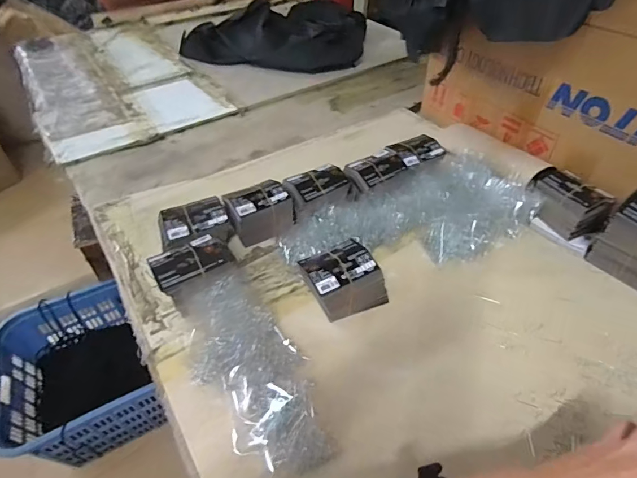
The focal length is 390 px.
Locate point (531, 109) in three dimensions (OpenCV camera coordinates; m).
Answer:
(0.433, -0.262, 0.780)

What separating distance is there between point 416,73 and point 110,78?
2.941 feet

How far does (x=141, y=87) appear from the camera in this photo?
1127 mm

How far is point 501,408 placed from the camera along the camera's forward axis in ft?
1.599

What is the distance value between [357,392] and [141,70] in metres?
1.141

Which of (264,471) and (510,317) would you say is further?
(510,317)

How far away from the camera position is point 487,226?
64.5 cm

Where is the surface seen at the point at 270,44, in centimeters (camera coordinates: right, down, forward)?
(-14.3, -57.9, 117.0)

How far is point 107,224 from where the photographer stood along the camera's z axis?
0.722 m

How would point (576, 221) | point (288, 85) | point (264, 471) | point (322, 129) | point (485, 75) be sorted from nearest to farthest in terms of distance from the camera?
point (264, 471), point (576, 221), point (485, 75), point (322, 129), point (288, 85)

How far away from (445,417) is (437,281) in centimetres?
22.2

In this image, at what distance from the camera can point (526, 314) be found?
580mm

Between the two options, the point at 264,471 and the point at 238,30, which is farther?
the point at 238,30

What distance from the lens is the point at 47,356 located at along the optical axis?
1189 millimetres

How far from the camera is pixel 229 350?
1.665 feet

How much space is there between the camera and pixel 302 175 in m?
0.707

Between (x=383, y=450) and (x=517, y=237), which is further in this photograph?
(x=517, y=237)

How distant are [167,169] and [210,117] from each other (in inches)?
8.88

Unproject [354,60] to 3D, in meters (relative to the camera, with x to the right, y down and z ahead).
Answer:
(0.113, -0.550, 1.199)

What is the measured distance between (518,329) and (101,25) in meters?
1.693

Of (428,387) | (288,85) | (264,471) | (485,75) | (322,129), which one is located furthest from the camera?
(288,85)

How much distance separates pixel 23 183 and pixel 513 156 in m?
2.214

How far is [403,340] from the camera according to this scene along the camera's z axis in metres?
0.583
